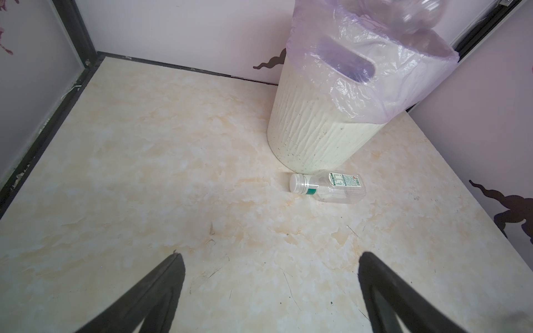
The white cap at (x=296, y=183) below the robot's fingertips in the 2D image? no
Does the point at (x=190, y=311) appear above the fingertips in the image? no
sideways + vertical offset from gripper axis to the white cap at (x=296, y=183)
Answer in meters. 0.061 m to the right; 0.127 m down
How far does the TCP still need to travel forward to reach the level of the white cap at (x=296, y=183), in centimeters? 26.1 cm
